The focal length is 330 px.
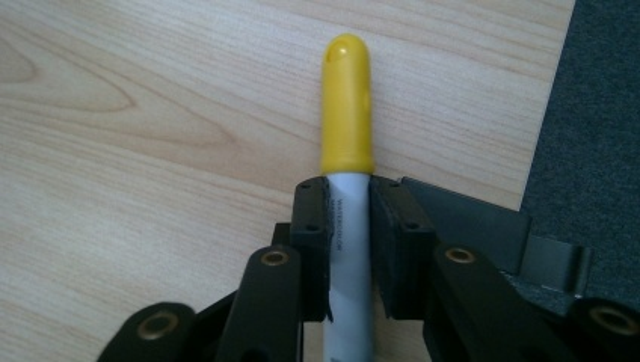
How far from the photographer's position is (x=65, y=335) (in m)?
0.11

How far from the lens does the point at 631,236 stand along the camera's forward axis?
683 millimetres

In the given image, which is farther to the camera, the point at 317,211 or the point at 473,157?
the point at 473,157

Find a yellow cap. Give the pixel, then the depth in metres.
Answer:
[347, 97], 0.089 metres

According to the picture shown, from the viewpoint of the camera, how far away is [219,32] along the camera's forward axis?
4.86 inches

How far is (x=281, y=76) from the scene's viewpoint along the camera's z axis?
0.396 feet

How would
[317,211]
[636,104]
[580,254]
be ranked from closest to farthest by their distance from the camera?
[317,211] → [580,254] → [636,104]

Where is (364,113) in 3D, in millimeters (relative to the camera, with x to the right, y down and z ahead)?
(12, -18, 90)

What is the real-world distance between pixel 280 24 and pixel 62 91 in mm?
84

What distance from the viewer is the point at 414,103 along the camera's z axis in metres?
0.12

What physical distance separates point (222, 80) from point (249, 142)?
2.6 cm

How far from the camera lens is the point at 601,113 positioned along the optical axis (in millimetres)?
711

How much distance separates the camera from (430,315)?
0.07m

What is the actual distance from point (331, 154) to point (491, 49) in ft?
0.26

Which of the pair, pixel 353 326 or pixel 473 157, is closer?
pixel 353 326

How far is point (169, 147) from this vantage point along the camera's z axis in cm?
11.7

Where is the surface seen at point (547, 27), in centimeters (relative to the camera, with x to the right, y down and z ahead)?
(8.5, -5.7, 12.2)

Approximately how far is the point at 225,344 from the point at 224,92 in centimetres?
9.4
